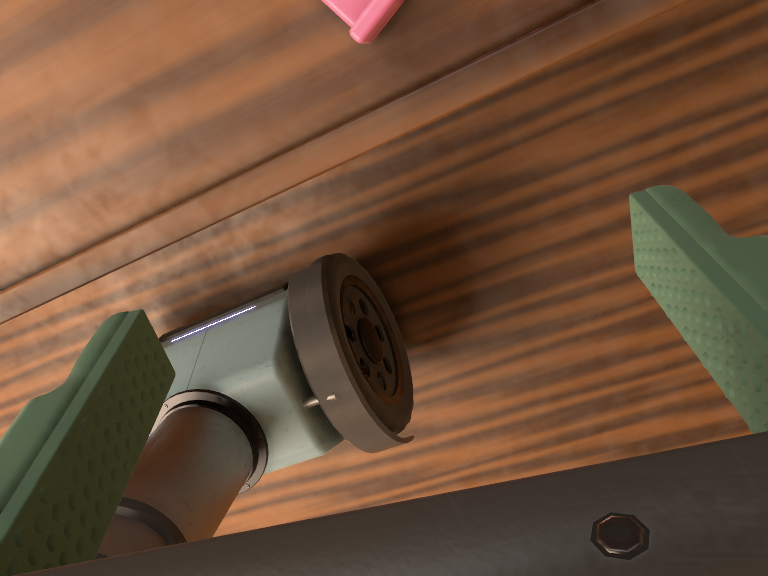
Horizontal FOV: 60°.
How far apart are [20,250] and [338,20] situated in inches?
12.95

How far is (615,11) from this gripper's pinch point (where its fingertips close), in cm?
34.1

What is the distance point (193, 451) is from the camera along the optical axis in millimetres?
923

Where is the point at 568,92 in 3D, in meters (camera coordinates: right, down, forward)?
(0.317, -0.336, 1.144)

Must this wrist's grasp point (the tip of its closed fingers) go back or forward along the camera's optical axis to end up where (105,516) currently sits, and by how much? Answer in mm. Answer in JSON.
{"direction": "back", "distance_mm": 31}

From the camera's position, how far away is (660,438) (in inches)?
52.62

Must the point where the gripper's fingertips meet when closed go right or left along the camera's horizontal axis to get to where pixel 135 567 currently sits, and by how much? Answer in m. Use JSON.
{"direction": "left", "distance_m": 0.026}

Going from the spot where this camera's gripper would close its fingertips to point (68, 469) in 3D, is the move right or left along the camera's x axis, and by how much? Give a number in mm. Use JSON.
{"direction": "left", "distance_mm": 55}

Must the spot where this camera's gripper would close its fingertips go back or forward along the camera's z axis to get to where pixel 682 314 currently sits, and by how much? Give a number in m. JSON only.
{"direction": "back", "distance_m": 0.031}

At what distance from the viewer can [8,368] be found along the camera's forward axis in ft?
5.081

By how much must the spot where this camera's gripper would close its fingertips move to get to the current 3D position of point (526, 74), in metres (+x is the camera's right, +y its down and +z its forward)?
(0.092, -0.139, 0.279)

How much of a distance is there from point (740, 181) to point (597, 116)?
27.1cm

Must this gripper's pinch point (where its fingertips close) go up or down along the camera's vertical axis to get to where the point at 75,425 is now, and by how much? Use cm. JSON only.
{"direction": "down", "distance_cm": 2.4}

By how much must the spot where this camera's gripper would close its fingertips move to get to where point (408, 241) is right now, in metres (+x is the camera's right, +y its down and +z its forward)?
(0.047, -0.090, 1.130)

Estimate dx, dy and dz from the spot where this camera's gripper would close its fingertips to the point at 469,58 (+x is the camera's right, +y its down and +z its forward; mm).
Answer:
(57, -155, 295)

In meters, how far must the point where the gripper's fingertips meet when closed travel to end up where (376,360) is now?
1.014

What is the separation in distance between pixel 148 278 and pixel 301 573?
1.431 m

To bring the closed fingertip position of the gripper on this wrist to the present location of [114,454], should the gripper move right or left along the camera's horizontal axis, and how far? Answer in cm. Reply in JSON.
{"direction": "left", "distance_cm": 5.3}

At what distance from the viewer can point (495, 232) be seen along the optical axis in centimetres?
124.8

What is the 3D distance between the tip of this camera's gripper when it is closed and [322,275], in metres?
0.902
